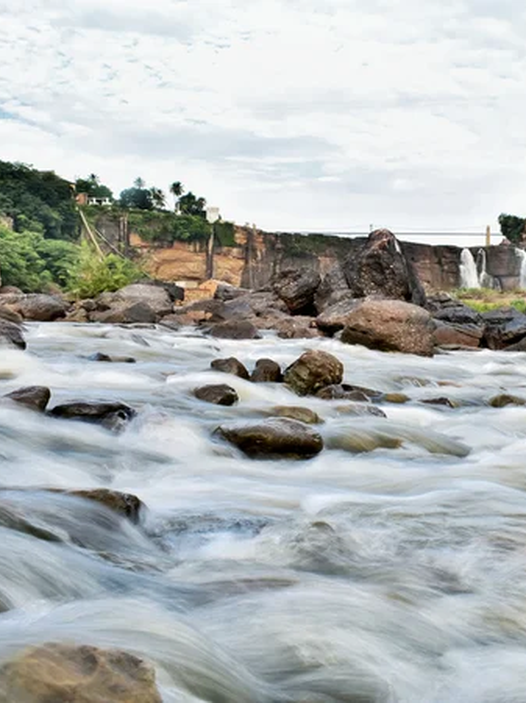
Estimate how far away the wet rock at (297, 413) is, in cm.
646.9
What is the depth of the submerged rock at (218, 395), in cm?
710.9
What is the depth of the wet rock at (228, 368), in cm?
869.9
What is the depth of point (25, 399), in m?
5.863
